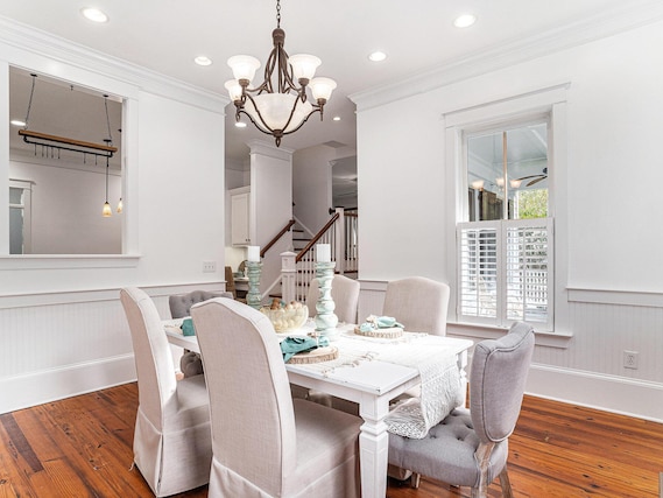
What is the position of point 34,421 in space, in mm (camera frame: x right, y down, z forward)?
(-2109, 1224, 2723)

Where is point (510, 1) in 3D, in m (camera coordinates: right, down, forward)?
(1.23, -1.70, 2.77)

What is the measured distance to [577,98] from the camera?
313 centimetres

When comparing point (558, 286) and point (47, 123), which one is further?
point (47, 123)

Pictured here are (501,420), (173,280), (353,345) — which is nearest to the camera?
(501,420)

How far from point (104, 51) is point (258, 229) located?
3429mm

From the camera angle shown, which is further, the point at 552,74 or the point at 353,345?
the point at 552,74

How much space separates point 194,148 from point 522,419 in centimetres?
387

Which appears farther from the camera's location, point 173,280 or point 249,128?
point 249,128

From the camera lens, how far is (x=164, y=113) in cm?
393

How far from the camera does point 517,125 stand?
3.55m

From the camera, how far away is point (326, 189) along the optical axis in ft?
24.1

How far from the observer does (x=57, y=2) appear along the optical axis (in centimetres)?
267

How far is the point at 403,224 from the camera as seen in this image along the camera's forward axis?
4053 mm

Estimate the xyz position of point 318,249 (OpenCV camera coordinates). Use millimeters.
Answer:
(-71, 0, 2116)

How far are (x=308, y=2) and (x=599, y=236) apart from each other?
2706 millimetres

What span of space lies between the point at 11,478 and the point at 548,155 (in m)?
4.28

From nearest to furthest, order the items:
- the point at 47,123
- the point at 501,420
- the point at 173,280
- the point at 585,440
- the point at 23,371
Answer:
1. the point at 501,420
2. the point at 585,440
3. the point at 23,371
4. the point at 173,280
5. the point at 47,123

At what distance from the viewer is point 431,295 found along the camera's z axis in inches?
105

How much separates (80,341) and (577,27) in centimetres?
475

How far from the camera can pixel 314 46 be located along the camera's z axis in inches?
130

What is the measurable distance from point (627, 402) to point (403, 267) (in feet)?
6.58

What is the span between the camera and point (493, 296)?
11.6 feet
